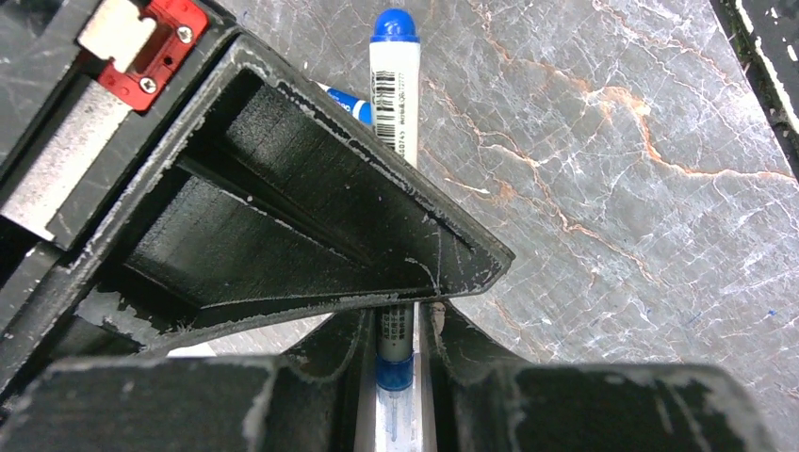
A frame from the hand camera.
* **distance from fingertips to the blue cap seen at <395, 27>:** 86mm
